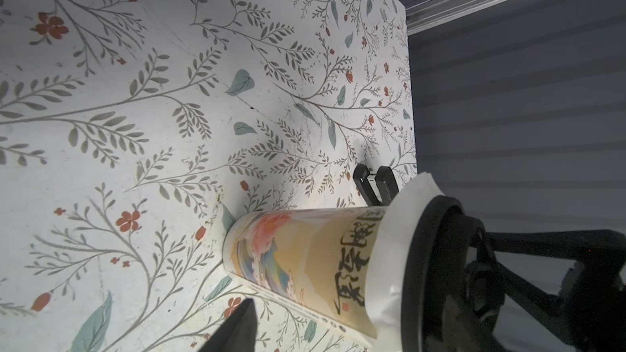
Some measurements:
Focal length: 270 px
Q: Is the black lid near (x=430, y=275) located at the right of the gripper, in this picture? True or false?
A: true
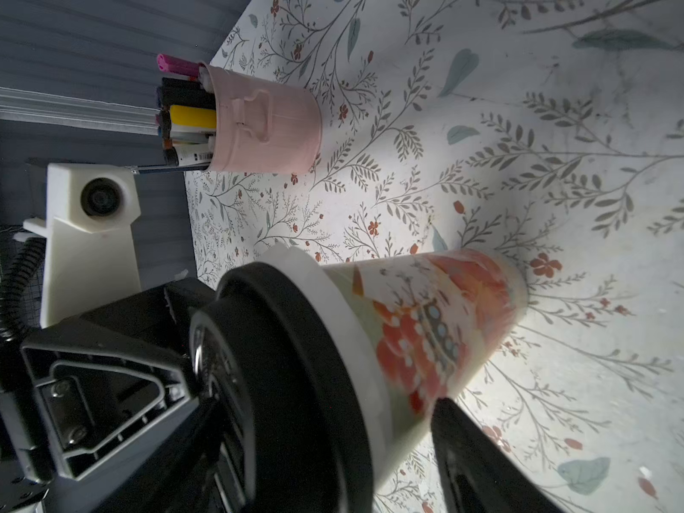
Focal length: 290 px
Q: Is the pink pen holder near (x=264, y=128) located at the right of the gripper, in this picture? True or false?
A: false
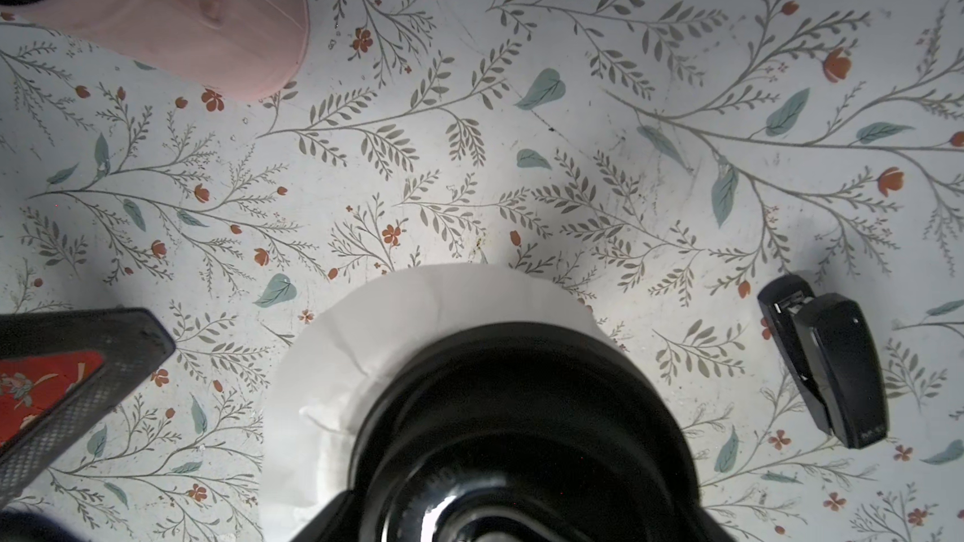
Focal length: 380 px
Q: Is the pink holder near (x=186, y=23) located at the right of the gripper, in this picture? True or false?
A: false
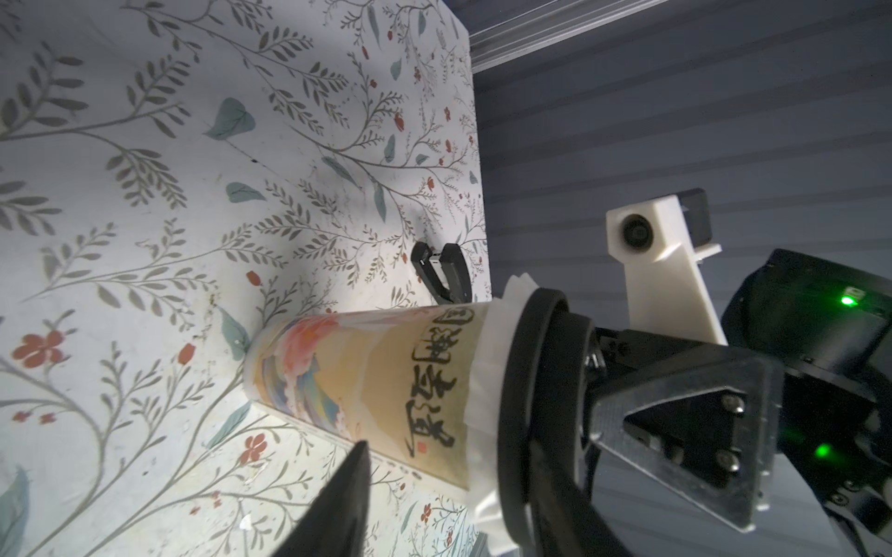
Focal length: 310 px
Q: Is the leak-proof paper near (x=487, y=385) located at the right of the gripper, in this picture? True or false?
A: true
